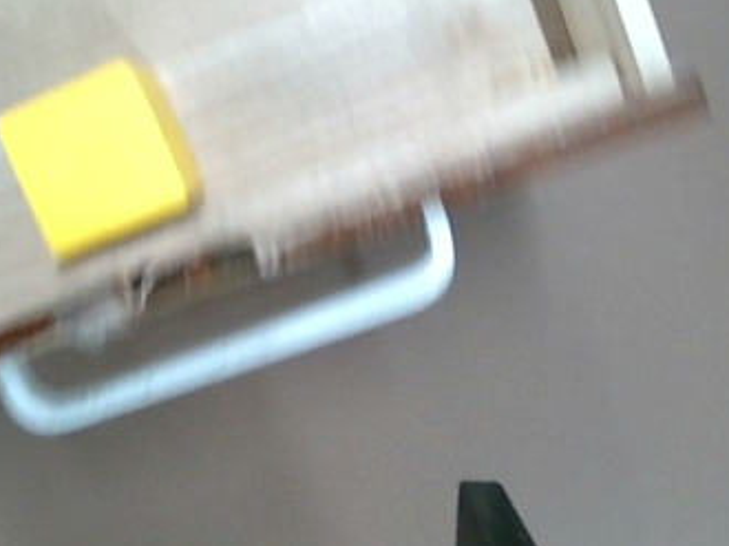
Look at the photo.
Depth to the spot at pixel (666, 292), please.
Approximately 45 centimeters.

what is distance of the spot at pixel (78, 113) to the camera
The spot at pixel (78, 113) sits about 26 centimeters away.

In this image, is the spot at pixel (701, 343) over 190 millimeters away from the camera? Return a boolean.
True

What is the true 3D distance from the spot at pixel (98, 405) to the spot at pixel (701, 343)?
About 31 centimeters apart.

